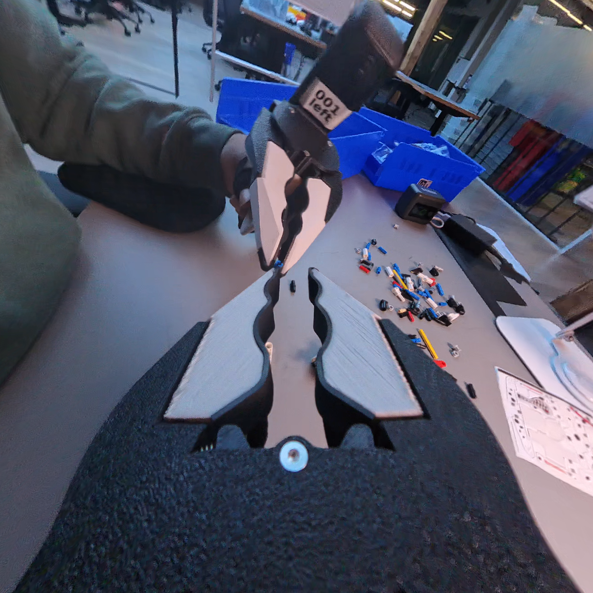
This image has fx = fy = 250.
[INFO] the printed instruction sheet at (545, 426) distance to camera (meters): 0.3
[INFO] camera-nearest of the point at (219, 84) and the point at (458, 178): point at (458, 178)
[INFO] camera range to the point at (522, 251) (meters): 2.7
